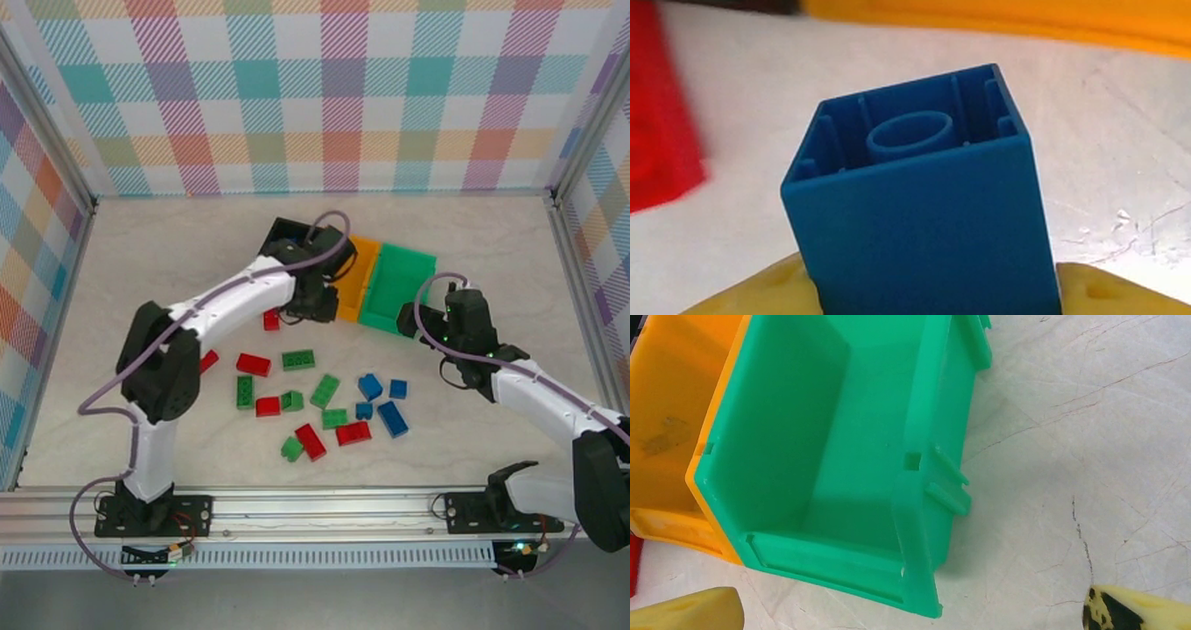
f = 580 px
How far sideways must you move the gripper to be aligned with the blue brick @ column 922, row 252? left 0.004m
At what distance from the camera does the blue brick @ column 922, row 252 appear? 0.073m
